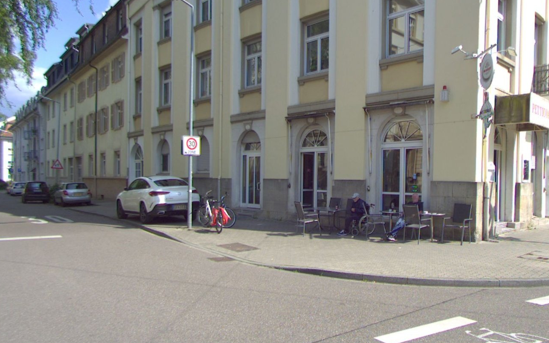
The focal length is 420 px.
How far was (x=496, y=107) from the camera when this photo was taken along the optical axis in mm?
11638

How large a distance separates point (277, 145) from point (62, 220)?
904 cm

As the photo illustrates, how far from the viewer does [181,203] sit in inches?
606

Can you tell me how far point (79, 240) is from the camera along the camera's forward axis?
461 inches

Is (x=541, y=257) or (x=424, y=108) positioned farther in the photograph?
(x=424, y=108)

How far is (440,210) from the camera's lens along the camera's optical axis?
11555 mm

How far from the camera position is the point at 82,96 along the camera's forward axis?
121ft

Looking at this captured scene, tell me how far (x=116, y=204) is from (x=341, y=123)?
10304 millimetres

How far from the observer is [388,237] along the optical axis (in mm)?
11152

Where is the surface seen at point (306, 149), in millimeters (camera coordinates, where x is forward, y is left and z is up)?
(15943, -1199, 790)

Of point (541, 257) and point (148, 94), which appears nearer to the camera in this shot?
point (541, 257)

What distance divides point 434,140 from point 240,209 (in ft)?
30.1

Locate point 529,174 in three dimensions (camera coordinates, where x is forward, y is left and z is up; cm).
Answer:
(1308, -817, -8)

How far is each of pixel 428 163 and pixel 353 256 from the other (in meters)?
4.53

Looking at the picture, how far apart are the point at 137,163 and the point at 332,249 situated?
19.7m

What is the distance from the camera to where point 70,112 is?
1597 inches

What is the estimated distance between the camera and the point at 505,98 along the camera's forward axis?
11.5 metres

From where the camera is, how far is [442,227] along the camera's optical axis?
11479 mm

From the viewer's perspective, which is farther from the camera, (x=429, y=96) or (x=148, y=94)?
(x=148, y=94)

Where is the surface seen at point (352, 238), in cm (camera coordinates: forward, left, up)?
(1159, -219, -178)

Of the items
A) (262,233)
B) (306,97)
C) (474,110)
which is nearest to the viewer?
(474,110)

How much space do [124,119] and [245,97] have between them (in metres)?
12.6

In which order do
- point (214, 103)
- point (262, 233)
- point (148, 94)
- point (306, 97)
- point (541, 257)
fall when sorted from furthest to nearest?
point (148, 94)
point (214, 103)
point (306, 97)
point (262, 233)
point (541, 257)
